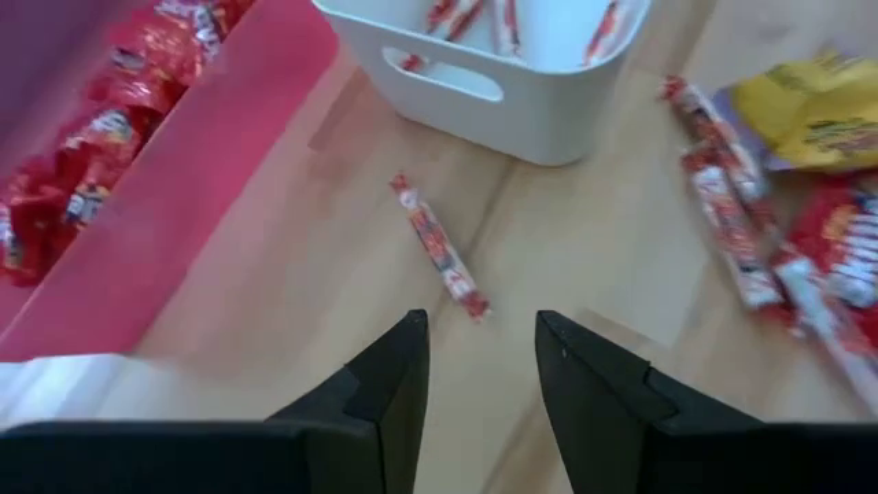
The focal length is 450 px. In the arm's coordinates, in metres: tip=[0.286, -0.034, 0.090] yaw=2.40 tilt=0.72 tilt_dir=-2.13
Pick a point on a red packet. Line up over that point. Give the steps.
Red packet: at (458, 281)
Spot straight below the gripper: (501, 367)
Gap right in the picture ≈ -0.018 m
Gap up in the picture ≈ 0.039 m
Picture right, in the arm's axes = (cos(yaw), sin(yaw)) = (cos(2.40), sin(2.40)) = (-0.737, 0.675)
Picture up, in the arm's axes = (-sin(yaw), cos(yaw)) = (-0.675, -0.737)
Move = gap right × picture right + gap up × picture up = -0.018 × (-0.737, 0.675) + 0.039 × (-0.675, -0.737) = (-0.013, -0.041) m
Target = tip + move = (0.286, -0.034) + (-0.013, -0.041) = (0.273, -0.075) m
Distance to move = √((-0.013)² + (-0.041)²) = 0.043 m
Lined up before the move (within 0.02 m)? 0.043 ≥ 0.02, so no
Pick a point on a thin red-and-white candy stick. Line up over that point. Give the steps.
Thin red-and-white candy stick: at (449, 21)
Spot straight below the gripper: (501, 367)
Gap right in the picture ≈ -0.019 m
Gap up in the picture ≈ 0.190 m
Picture right, in the arm's axes = (cos(yaw), sin(yaw)) = (cos(2.40), sin(2.40)) = (-0.737, 0.675)
Picture up, in the arm's axes = (-sin(yaw), cos(yaw)) = (-0.675, -0.737)
Move = gap right × picture right + gap up × picture up = -0.019 × (-0.737, 0.675) + 0.190 × (-0.675, -0.737) = (-0.114, -0.153) m
Target = tip + move = (0.286, -0.034) + (-0.114, -0.153) = (0.172, -0.187) m
Distance to move = √((-0.114)² + (-0.153)²) = 0.191 m
Lined up before the move (within 0.02 m)? 0.191 ≥ 0.02, so no
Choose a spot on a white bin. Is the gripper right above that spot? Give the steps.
White bin: at (519, 107)
Spot straight below the gripper: (501, 367)
Gap right in the picture ≈ 0.014 m
Gap up in the picture ≈ 0.096 m
Picture right, in the arm's axes = (cos(yaw), sin(yaw)) = (cos(2.40), sin(2.40)) = (-0.737, 0.675)
Picture up, in the arm's axes = (-sin(yaw), cos(yaw)) = (-0.675, -0.737)
Move = gap right × picture right + gap up × picture up = 0.014 × (-0.737, 0.675) + 0.096 × (-0.675, -0.737) = (-0.075, -0.061) m
Target = tip + move = (0.286, -0.034) + (-0.075, -0.061) = (0.211, -0.095) m
Distance to move = √((-0.075)² + (-0.061)²) = 0.097 m
Lined up (within 0.02 m)? 0.097 ≥ 0.02, so no
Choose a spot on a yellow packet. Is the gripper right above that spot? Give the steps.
Yellow packet: at (800, 110)
Spot straight below the gripper: (501, 367)
Gap right in the picture ≈ 0.133 m
Gap up in the picture ≈ 0.100 m
Picture right, in the arm's axes = (cos(yaw), sin(yaw)) = (cos(2.40), sin(2.40)) = (-0.737, 0.675)
Picture up, in the arm's axes = (-sin(yaw), cos(yaw)) = (-0.675, -0.737)
Move = gap right × picture right + gap up × picture up = 0.133 × (-0.737, 0.675) + 0.100 × (-0.675, -0.737) = (-0.166, 0.016) m
Target = tip + move = (0.286, -0.034) + (-0.166, 0.016) = (0.120, -0.018) m
Distance to move = √((-0.166)² + 0.016²) = 0.167 m
Lined up (within 0.02 m)? 0.167 ≥ 0.02, so no
